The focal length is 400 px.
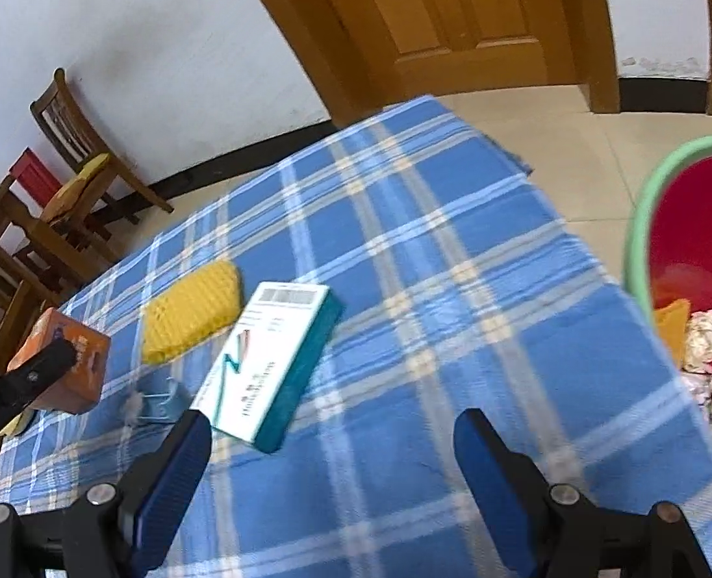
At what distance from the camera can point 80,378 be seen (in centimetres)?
18.1

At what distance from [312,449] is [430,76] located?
146.1 cm

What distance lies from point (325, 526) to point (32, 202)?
2490 millimetres

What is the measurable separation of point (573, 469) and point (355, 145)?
0.924ft

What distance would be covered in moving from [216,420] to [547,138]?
119.8 cm

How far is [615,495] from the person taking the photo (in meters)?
0.108

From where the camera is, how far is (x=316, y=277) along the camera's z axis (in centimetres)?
23.8

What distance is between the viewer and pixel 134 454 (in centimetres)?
20.9

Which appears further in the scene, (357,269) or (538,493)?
(357,269)

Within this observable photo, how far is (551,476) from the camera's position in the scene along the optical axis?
12.4cm

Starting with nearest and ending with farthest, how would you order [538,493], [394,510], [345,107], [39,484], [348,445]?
1. [538,493]
2. [394,510]
3. [348,445]
4. [39,484]
5. [345,107]

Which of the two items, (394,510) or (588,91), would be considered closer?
(394,510)

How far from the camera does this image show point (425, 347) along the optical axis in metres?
0.180

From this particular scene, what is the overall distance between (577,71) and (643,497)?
1.447 metres

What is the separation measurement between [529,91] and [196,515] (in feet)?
4.930

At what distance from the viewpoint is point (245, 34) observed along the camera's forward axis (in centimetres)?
108.7

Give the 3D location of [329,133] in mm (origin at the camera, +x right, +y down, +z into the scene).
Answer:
(-91, -574, 1392)

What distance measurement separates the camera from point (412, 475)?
0.146 metres

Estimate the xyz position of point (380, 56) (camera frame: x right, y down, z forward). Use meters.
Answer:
(0.102, -0.860, 1.298)

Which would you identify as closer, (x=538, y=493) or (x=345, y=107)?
(x=538, y=493)

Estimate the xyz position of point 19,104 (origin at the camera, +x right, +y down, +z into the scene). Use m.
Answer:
(-1.692, -0.994, 1.330)

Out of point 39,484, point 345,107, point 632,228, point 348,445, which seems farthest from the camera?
point 345,107

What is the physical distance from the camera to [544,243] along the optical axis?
187 millimetres
